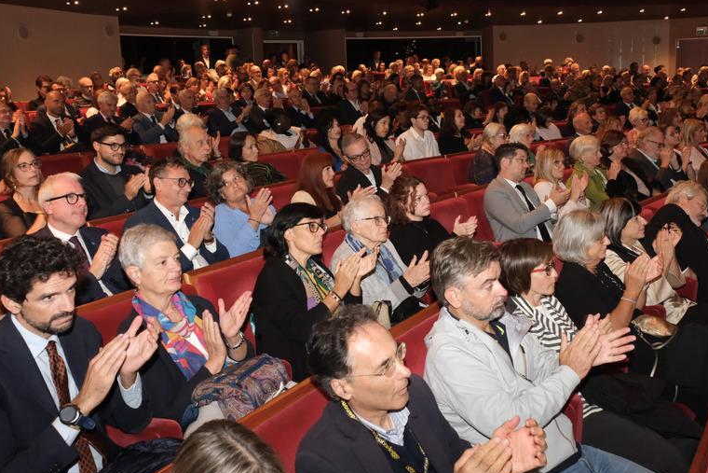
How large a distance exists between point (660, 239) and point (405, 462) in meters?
2.28

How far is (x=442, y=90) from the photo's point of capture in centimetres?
1237

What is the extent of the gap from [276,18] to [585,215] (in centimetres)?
1333

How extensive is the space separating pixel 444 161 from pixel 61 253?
4442mm

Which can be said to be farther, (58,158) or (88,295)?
(58,158)

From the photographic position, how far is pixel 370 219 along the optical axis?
10.7ft

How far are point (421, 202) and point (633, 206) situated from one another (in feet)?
4.15

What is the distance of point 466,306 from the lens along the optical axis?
7.26 ft

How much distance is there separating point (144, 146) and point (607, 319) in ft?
16.3

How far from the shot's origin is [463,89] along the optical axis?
1159 cm

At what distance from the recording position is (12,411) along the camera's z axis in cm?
198

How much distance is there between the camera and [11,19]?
12.0 m

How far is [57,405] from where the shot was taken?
207cm

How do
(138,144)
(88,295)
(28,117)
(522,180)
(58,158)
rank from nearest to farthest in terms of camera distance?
1. (88,295)
2. (522,180)
3. (58,158)
4. (138,144)
5. (28,117)

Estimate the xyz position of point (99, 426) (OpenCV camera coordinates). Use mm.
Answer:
(-793, 592, 2184)

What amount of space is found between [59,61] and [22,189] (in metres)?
10.2

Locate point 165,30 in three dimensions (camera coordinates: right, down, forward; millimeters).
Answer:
(-4586, -5022, 16624)

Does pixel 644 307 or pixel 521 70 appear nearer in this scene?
pixel 644 307

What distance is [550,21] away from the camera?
18852mm

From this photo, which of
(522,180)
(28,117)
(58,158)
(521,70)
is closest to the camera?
(522,180)

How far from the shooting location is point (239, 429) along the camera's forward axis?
1427 mm

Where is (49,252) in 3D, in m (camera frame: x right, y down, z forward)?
(-0.90, 0.05, 2.06)

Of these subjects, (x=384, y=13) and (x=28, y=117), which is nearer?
(x=28, y=117)
